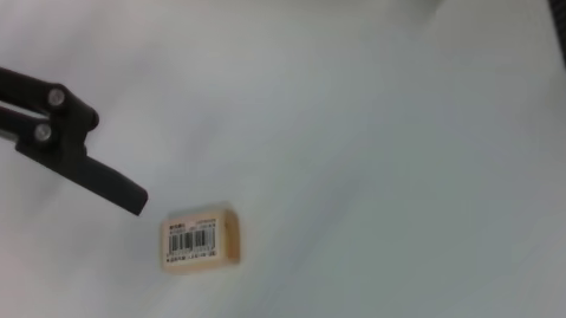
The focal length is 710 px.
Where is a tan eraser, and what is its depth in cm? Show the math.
Pixel: (199, 241)
Opposite edges: (194, 213), (205, 270)
Size in pixels = √((205 - 194)² + (270 - 213)²) = 58 px
Actual size ≈ 2.6 cm
Distance from the camera = focal length × actual size / size in pixels = 710 × 2.6 / 58 = 31.8 cm
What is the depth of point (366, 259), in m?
0.282
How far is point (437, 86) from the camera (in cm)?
28.5
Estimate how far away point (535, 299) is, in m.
0.255
